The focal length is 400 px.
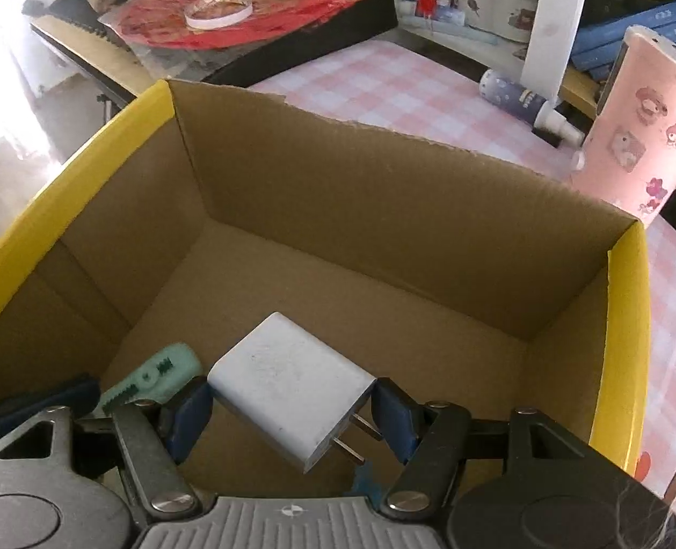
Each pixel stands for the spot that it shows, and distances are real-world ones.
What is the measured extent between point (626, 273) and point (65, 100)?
2545mm

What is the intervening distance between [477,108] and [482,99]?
2.4 cm

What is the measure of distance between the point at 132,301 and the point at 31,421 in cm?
16.7

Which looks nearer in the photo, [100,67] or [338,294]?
[338,294]

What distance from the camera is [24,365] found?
14.6cm

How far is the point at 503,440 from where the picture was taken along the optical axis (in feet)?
0.274

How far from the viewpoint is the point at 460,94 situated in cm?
37.4

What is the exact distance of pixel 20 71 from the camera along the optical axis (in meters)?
1.515

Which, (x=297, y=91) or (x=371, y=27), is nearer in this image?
(x=297, y=91)

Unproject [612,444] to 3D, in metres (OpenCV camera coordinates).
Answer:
(0.086, 0.050, 0.093)

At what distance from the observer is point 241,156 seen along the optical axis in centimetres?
20.4

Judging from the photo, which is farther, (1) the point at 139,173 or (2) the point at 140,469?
(1) the point at 139,173

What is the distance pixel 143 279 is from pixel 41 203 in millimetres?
96

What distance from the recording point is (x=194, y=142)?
20.9 cm

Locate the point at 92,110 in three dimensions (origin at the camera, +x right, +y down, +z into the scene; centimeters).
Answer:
(-123.3, -87.2, 165.9)

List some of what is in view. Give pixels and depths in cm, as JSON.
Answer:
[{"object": "cardboard box", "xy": [357, 213], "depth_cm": 20.3}]

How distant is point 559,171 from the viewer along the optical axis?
314 mm

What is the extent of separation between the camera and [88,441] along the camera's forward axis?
72 mm
